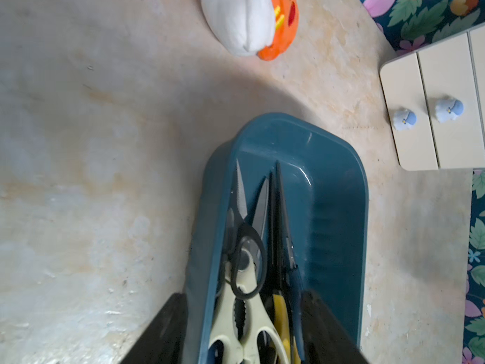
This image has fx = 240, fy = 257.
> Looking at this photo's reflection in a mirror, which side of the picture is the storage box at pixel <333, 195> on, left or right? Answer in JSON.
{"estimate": "left"}
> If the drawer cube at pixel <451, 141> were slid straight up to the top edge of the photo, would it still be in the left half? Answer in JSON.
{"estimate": "no"}
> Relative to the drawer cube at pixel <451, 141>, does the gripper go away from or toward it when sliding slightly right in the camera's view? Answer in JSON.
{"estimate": "toward"}
